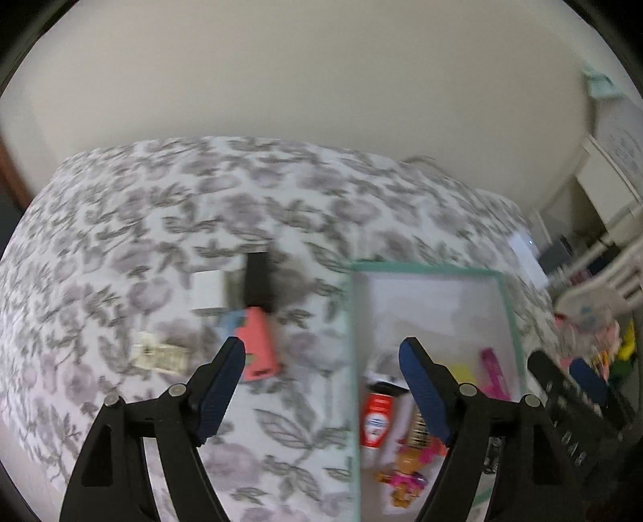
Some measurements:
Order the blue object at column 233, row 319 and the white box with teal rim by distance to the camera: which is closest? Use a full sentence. Comparing the blue object at column 233, row 319 and the white box with teal rim, the smaller distance from the camera belongs to the blue object.
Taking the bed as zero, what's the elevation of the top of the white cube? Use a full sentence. Measured up from the bed, the highest point of the white cube is at 2.5 centimeters.
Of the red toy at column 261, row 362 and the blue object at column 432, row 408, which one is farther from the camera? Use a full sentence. Between the blue object at column 432, row 408 and the red toy at column 261, row 362, the more distant from the lens is the red toy.
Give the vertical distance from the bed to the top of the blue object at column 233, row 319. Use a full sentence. Measured up from the bed, the highest point of the blue object at column 233, row 319 is at 1.8 centimeters.
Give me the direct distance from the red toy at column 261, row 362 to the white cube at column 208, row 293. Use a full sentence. The real-world distance between the red toy at column 261, row 362 and the white cube at column 208, row 293 is approximately 8.4 centimeters.
